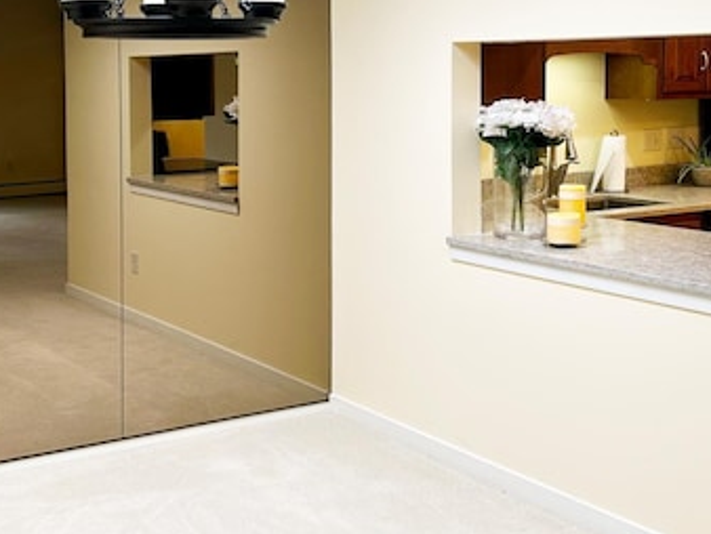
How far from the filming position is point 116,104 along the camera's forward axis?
466 cm

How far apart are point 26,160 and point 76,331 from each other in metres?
0.67

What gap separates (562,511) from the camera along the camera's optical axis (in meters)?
4.19

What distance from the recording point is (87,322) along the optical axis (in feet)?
15.6

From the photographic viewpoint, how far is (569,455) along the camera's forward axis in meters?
4.17

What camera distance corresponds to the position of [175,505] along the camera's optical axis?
4251mm

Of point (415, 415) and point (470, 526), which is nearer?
point (470, 526)

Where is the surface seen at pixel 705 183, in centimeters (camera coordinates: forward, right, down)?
(627, 172, -41)

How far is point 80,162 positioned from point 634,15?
2.08 meters

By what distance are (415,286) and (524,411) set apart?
0.72 m

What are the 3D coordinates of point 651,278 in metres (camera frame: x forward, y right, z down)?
(3.77, 0.87, 0.03)

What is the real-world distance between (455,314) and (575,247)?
22.4 inches

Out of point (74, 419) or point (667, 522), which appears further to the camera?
point (74, 419)

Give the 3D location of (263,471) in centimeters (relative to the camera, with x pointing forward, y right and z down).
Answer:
(459, -33, 74)

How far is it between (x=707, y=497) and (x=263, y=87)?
2321 mm

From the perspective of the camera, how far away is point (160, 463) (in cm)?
467

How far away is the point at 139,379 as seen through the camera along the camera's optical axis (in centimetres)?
489

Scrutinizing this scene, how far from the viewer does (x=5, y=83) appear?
4416mm

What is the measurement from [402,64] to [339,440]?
4.84 feet

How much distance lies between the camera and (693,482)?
373cm

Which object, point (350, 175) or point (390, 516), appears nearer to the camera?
point (390, 516)
